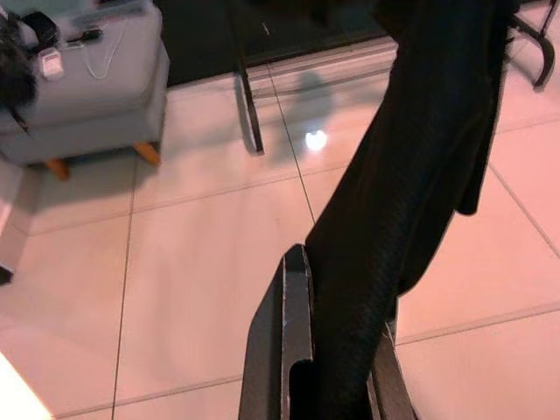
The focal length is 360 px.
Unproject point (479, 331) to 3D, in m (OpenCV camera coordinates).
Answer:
(0.428, 0.264, 0.769)

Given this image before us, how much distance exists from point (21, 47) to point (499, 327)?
1296 millimetres

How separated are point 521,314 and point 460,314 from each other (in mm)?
124

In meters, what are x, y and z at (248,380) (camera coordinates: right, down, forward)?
(-0.006, 0.032, 0.067)

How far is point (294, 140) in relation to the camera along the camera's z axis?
1.15 meters

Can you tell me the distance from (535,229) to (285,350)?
101.4 cm

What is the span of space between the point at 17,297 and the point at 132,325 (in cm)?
35.7

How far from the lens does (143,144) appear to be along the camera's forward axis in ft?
3.53

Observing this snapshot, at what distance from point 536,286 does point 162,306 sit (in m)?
0.87

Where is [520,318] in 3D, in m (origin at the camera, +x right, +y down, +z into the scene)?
(0.515, 0.238, 0.769)

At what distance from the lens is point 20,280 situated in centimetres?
96.2

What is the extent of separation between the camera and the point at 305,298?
0.08 meters

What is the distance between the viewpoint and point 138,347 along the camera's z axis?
839 mm

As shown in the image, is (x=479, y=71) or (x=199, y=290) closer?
(x=479, y=71)

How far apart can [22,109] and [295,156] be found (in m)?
0.74

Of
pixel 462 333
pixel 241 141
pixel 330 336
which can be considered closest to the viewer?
pixel 330 336

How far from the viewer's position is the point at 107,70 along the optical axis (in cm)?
93.7

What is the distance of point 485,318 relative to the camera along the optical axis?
78.0cm

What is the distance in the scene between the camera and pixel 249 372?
0.07 m

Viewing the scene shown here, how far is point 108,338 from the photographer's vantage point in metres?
0.85

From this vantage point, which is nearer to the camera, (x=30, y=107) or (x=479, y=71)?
(x=479, y=71)

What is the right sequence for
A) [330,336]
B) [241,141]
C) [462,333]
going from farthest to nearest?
[241,141]
[462,333]
[330,336]

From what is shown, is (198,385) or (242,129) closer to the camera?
(198,385)
